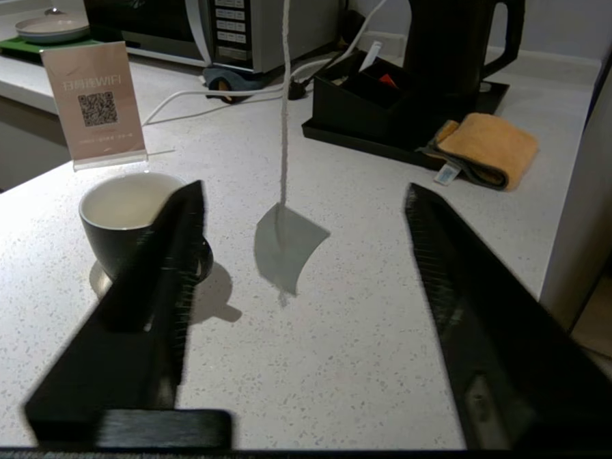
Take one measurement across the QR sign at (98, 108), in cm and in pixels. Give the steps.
Real span ≈ 4.3 cm
Edge pixels: (81, 111), (115, 106)
Span in the image = sqrt((115 - 81)^2 + (111 - 106)^2) = 34 px
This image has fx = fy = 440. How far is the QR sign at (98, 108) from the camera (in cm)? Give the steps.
Depth = focal length * real span / span in the image = 440 * 4.3 / 34 = 55.6 cm
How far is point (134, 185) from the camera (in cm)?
40.4
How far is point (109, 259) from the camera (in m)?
0.360
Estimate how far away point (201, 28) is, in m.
0.812
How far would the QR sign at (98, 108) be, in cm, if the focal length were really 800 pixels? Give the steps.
Depth = focal length * real span / span in the image = 800 * 4.3 / 34 = 101.2 cm
